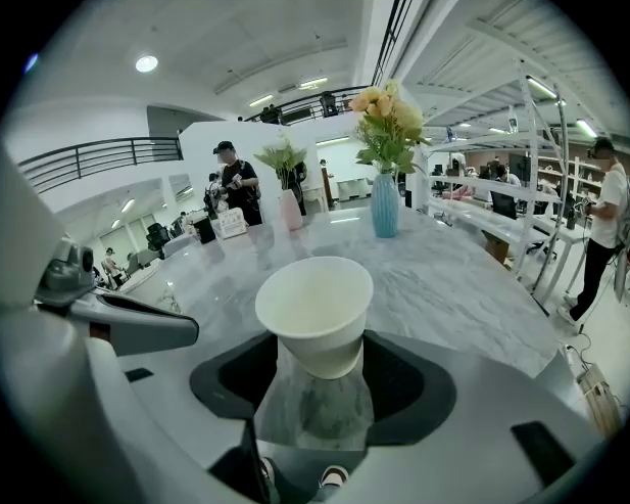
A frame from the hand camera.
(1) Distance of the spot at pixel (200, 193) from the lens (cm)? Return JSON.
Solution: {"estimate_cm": 356}
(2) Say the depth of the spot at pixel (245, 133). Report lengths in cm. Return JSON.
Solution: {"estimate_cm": 302}
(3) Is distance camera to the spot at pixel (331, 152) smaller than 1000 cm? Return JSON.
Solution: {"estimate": true}
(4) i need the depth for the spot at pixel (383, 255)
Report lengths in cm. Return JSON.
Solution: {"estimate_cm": 24}
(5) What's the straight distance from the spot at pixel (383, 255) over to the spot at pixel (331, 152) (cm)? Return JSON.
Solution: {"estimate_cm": 522}
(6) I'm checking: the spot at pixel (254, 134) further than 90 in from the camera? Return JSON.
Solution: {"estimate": true}
